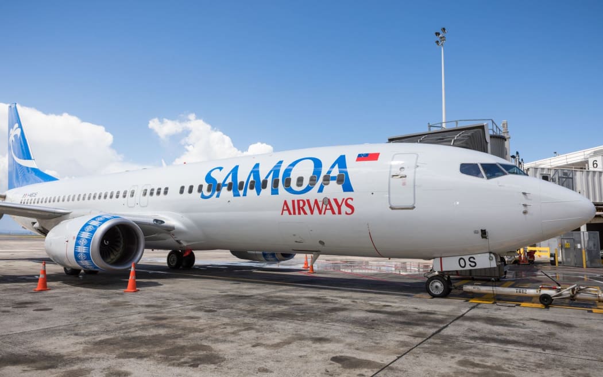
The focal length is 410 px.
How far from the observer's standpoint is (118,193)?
51.0 feet

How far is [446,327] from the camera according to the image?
21.5ft

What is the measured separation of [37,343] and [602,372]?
22.6 ft

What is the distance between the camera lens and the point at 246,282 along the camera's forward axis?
12.6 m

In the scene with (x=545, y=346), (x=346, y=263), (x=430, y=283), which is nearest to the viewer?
(x=545, y=346)

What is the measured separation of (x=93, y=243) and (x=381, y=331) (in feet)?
27.3

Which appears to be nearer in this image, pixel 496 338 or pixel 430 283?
pixel 496 338

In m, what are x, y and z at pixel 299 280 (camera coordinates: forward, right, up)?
(13.42, -0.07, -2.98)

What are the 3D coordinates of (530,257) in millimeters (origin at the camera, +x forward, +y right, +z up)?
(22062, 12249, -3704)

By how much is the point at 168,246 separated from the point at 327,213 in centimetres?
673

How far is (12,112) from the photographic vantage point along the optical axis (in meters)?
23.7

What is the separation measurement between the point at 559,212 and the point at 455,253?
2.19 meters

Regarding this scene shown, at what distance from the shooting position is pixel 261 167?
1184 centimetres

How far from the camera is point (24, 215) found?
1386cm

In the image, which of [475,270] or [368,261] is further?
[368,261]

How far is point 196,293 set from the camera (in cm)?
1024

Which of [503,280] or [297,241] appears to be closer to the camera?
[297,241]

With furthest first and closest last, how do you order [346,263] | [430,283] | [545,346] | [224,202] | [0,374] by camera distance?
[346,263] → [224,202] → [430,283] → [545,346] → [0,374]

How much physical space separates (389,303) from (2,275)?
43.0ft

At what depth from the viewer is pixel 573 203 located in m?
8.23

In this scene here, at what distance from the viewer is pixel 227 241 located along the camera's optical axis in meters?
12.5

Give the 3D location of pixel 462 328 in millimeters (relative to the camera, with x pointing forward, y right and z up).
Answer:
(6531, 2543, -2216)

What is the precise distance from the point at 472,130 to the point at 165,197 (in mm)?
14628
